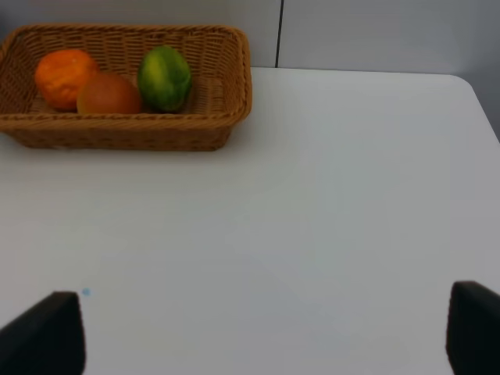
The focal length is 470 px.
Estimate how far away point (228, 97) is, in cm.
58.1
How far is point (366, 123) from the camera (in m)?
0.588
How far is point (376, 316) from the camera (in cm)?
41.2
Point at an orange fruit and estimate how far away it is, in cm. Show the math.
Pixel: (63, 72)
Opposite edges: (47, 102), (78, 50)
Apparent size = √((78 − 47)² + (102 − 50)²) = 61 px
Real size ≈ 7.0 cm
Distance from the camera = focal length × real size ÷ apparent size = 470 × 7.0 ÷ 61 = 53.9 cm
